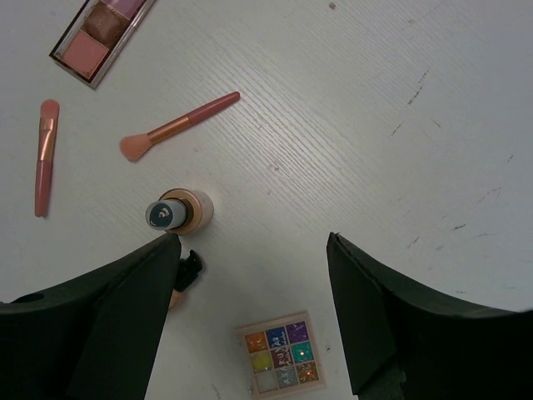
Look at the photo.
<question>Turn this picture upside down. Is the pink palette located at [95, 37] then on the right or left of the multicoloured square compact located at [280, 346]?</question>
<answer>Right.</answer>
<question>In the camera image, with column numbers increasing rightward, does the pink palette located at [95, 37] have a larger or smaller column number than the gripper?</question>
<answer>Smaller.</answer>
